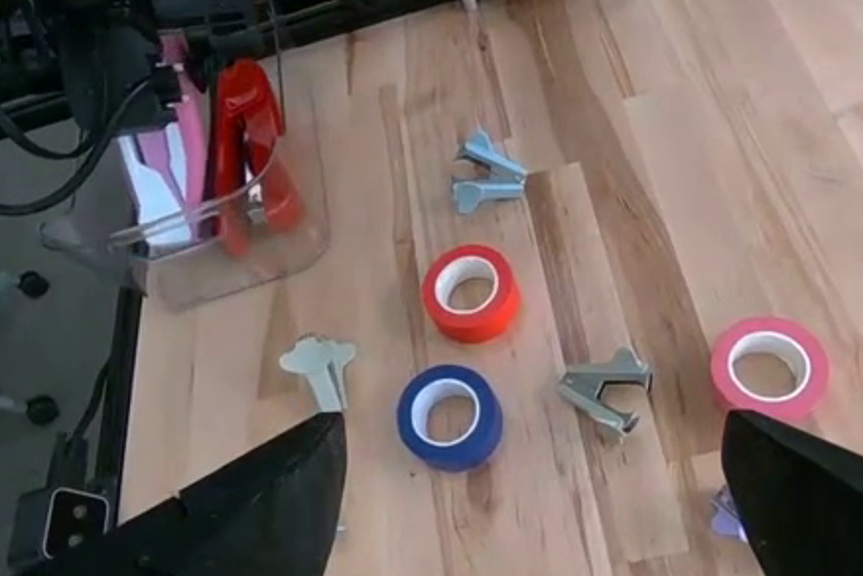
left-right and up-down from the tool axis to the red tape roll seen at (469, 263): 2.1 cm to the left, 5.7 cm down
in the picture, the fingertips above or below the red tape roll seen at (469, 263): below
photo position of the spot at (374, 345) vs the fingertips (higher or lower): higher
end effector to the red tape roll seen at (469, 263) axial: 32.6 cm
